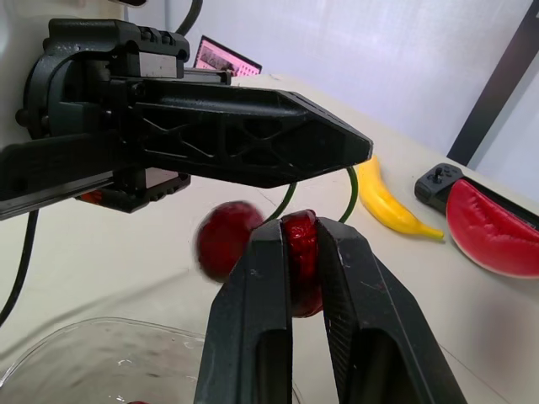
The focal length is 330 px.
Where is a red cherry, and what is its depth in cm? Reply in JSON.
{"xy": [223, 233], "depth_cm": 10.2}
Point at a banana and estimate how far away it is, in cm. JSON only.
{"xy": [379, 201], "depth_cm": 42.4}
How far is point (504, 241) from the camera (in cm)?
37.1
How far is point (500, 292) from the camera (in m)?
0.355
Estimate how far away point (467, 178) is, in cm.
46.9
